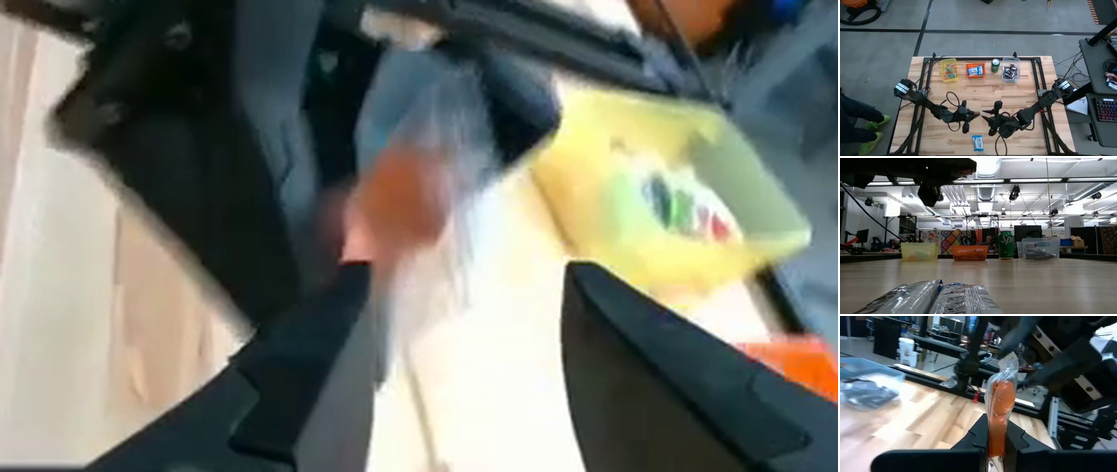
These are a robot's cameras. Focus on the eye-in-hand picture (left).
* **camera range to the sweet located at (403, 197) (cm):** 15
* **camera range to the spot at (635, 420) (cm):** 8
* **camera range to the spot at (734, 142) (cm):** 64
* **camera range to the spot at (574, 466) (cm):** 41
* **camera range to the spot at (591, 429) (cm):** 10
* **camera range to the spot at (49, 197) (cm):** 34
